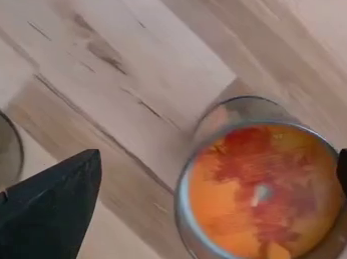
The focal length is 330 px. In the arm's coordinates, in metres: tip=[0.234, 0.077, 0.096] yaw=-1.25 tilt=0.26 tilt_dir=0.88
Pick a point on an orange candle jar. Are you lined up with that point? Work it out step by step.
Orange candle jar: pixel (260, 197)
Spot straight below the gripper: (231, 136)
Offset right in the picture ≈ 0.013 m
Offset up in the picture ≈ -0.030 m
Picture right, in the arm's axes = (cos(yaw), sin(yaw)) = (cos(-1.25), sin(-1.25)) = (0.315, -0.949)
Picture up, in the arm's axes = (-sin(yaw), cos(yaw)) = (0.949, 0.315)
Move = offset right * picture right + offset up * picture up = 0.013 * (0.315, -0.949) + (-0.030) * (0.949, 0.315) = (-0.024, -0.022) m
New position = tip + move = (0.234, 0.077) + (-0.024, -0.022) = (0.210, 0.055) m
Distance to move = sqrt((-0.024)^2 + (-0.022)^2) = 0.033 m
Lined up (within 0.02 m)? 0.033 >= 0.02, so no
